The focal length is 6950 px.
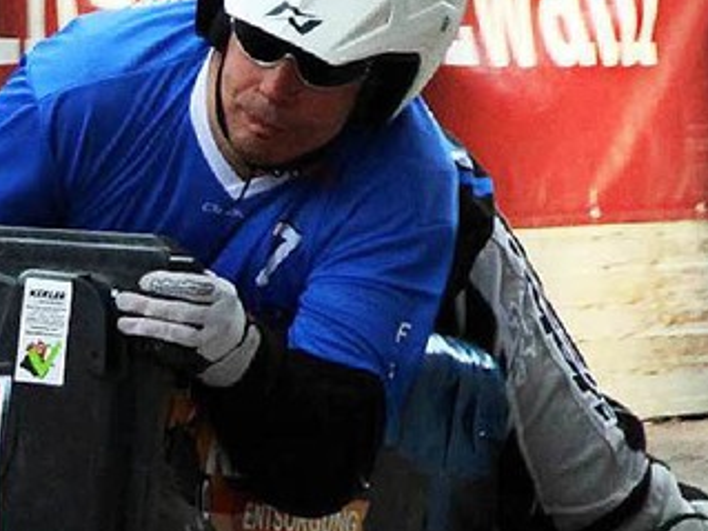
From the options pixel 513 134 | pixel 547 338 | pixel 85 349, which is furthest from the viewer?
pixel 513 134

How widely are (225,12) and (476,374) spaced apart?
40.3 inches

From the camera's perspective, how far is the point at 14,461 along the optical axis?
9.27 m

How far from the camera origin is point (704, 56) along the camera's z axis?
73.0 ft

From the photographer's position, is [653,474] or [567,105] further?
[567,105]

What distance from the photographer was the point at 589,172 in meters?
21.3

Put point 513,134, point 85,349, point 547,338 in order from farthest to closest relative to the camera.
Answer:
point 513,134 > point 547,338 > point 85,349

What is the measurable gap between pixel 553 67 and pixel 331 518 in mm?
11130

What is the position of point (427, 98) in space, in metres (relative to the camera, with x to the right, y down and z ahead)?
(0.21, -0.48, 19.97)

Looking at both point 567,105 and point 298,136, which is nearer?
point 298,136

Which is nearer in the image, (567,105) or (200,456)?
(200,456)

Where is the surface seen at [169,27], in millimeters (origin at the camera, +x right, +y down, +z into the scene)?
(-267, -344, 10083)

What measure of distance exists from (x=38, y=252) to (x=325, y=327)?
1.61ft

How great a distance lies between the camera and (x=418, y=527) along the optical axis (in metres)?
10.4

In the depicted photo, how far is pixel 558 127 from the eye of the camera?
2114cm

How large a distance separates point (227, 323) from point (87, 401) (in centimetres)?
25

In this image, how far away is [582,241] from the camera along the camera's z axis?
21264 mm

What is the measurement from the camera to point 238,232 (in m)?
9.89

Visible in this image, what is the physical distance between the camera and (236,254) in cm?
989

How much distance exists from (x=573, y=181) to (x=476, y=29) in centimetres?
93

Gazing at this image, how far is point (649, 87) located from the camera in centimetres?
2182

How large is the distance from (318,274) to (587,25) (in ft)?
38.3

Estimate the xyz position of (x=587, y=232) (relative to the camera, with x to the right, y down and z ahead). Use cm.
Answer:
(71, -10, 2130)
